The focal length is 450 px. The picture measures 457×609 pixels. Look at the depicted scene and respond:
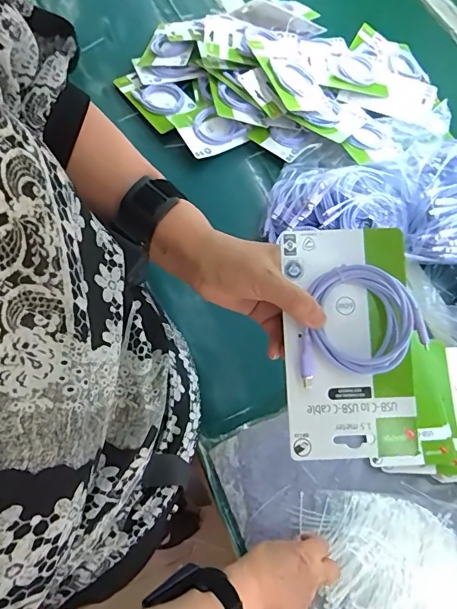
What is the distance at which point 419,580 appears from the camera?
1.739ft

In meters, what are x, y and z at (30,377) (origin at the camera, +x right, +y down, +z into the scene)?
(-0.088, 0.033, 0.199)

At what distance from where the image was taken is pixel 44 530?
181 millimetres

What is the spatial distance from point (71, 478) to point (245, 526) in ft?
1.47

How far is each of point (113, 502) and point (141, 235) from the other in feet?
0.67

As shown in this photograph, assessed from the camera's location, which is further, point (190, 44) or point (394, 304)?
point (190, 44)

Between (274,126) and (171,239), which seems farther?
(274,126)

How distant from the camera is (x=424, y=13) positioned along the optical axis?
1092 millimetres

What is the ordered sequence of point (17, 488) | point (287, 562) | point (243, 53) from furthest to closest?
point (243, 53)
point (287, 562)
point (17, 488)

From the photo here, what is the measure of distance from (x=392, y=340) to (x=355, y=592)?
1.211 ft

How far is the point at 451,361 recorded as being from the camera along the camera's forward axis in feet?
2.16

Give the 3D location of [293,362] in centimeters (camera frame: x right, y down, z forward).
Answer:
(5.2, 4.7, 35.7)

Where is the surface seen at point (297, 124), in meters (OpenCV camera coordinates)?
(0.129, -0.335, 0.829)

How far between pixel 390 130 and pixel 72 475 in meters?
0.86

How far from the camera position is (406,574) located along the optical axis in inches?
20.98

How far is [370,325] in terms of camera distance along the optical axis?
361mm

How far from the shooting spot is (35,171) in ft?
0.72

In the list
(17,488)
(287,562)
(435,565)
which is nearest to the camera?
(17,488)

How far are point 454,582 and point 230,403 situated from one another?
1.140ft

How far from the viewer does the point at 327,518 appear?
57.7 centimetres

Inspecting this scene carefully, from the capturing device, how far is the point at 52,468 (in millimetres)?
187

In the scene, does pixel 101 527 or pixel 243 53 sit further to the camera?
pixel 243 53

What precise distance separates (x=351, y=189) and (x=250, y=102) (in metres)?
0.28
